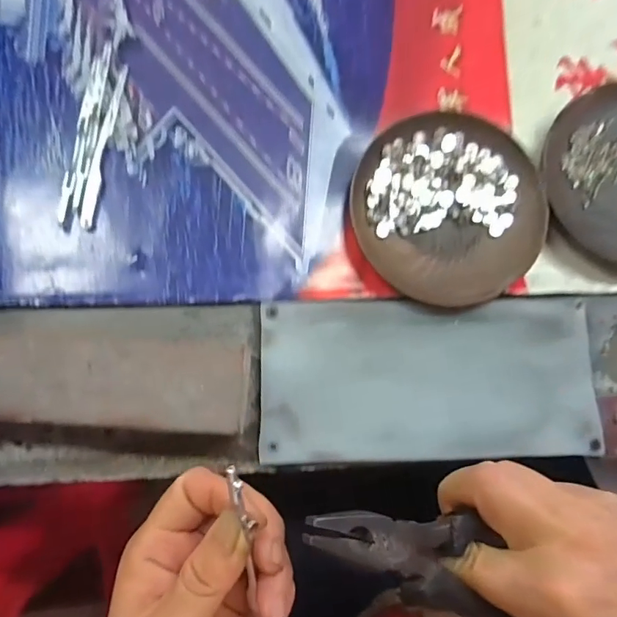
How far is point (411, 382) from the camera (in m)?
0.272
